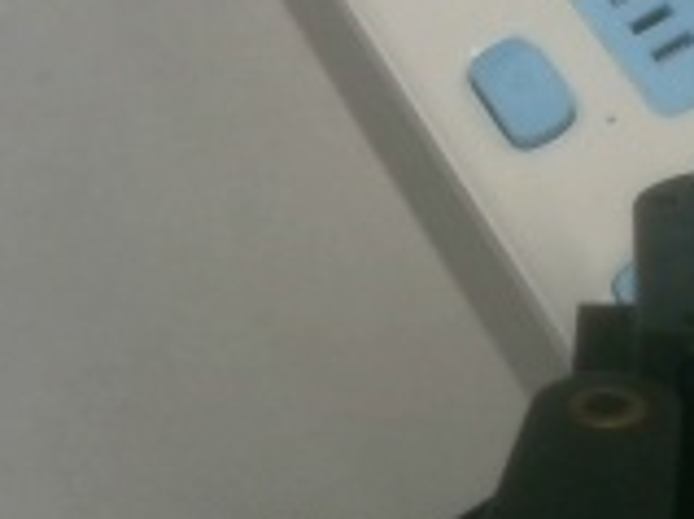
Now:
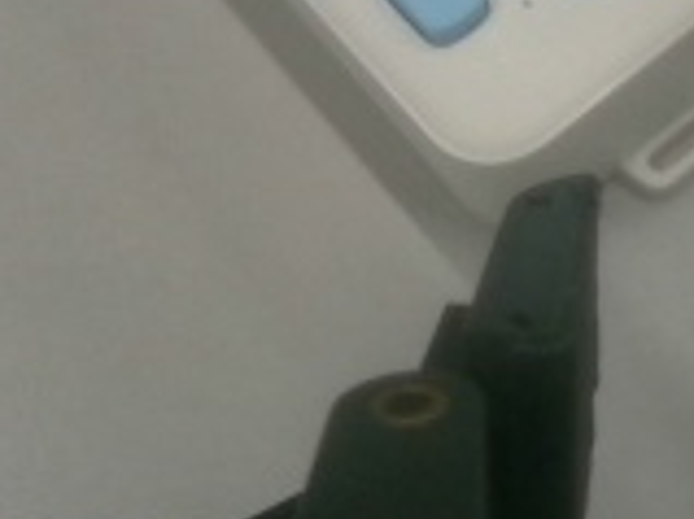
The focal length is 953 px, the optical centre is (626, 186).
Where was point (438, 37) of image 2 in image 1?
hidden
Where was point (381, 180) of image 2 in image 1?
hidden
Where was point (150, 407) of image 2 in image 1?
out of view
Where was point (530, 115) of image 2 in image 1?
out of view
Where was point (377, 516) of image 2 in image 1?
on the gripper
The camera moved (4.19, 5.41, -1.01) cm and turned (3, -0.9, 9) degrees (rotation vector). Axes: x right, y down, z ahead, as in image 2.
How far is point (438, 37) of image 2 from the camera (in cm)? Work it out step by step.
Same point in image 1: hidden, so can't triangulate
Estimated depth ≈ 14.5 cm
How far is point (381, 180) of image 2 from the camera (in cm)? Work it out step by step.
Same point in image 1: hidden, so can't triangulate
Estimated depth ≈ 16.9 cm
